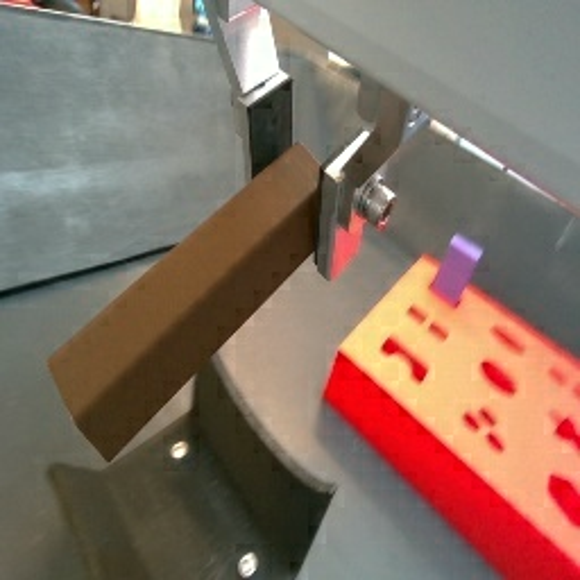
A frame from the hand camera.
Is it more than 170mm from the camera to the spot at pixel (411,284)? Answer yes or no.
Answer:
Yes
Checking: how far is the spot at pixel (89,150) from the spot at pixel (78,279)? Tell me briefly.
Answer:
Looks like 104mm.
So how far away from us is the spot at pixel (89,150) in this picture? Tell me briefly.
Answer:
Roughly 369mm from the viewpoint.
